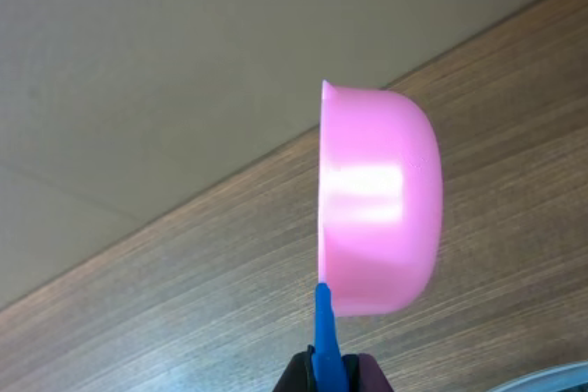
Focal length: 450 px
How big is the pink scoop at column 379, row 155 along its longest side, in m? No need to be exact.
~0.06 m
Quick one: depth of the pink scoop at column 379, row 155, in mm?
~109 mm
